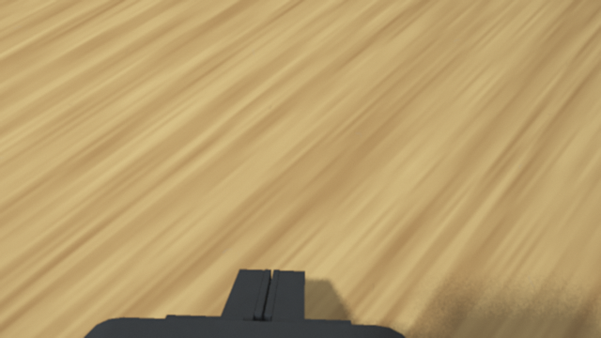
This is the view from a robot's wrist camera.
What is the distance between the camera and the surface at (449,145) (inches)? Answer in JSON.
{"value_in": 7.2}
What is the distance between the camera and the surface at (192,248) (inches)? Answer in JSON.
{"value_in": 6.1}
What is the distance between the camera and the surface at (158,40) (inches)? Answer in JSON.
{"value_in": 8.0}
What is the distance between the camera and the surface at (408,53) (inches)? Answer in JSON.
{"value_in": 8.2}
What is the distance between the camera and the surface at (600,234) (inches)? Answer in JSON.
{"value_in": 6.6}
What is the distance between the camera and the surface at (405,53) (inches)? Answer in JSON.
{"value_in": 8.2}
